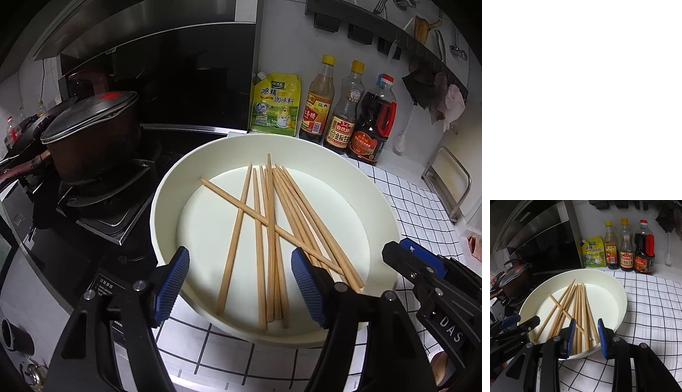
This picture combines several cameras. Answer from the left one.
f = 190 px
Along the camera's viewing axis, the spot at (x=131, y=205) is 0.25 metres out.
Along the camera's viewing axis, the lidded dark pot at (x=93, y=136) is 0.17 metres out.
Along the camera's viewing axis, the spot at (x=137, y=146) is 0.26 metres out.
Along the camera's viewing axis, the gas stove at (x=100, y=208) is 0.23 metres out.
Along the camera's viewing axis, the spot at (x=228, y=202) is 0.25 metres out.
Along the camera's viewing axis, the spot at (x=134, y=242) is 0.22 metres out.
